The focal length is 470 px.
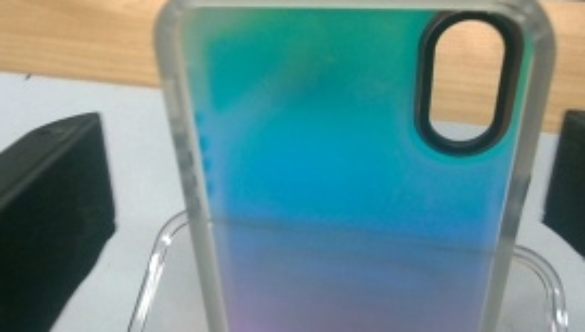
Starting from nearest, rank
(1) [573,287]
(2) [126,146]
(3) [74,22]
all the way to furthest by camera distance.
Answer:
(1) [573,287], (2) [126,146], (3) [74,22]

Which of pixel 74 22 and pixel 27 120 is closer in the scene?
pixel 27 120

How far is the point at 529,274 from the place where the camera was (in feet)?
0.576

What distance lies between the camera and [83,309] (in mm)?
199

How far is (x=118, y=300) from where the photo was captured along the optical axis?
198 mm

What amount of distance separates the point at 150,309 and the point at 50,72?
0.179 m

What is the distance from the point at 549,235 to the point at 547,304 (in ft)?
0.091

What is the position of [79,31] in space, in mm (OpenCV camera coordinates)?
(-141, -89, 307)

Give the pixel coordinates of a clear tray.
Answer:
[547, 304]

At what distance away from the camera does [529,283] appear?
174 millimetres

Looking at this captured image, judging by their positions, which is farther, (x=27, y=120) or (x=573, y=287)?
(x=27, y=120)

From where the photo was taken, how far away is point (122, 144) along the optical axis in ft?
0.767

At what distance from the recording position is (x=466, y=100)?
249 mm

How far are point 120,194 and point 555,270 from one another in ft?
0.609

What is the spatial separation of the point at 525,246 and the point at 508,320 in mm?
30

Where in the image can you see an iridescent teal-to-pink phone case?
(347, 150)

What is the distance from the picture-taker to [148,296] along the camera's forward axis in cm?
19.6

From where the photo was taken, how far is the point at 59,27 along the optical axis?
1.023 feet

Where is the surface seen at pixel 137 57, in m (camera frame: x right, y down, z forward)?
(-0.095, -0.067, 0.287)
